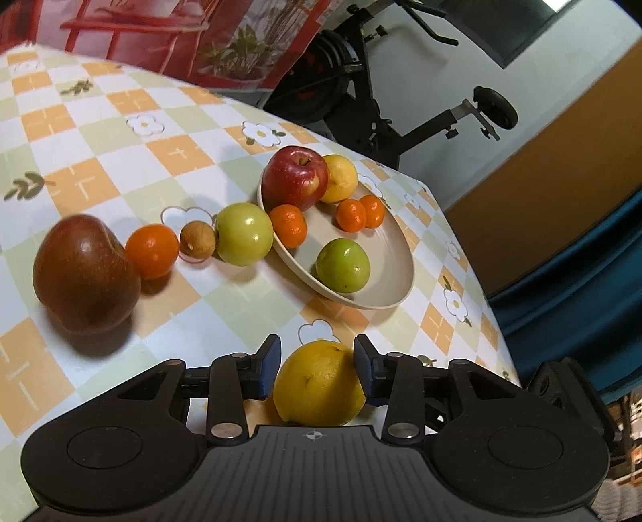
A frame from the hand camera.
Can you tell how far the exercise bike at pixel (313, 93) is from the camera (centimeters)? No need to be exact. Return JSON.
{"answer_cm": 116}
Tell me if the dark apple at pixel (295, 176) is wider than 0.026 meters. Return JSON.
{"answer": true}
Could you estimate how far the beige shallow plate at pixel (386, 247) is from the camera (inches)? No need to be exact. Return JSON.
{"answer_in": 14}
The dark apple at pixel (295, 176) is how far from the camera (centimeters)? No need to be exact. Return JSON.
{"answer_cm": 25}
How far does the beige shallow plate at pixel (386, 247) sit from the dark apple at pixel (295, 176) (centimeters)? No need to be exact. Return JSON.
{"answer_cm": 16}
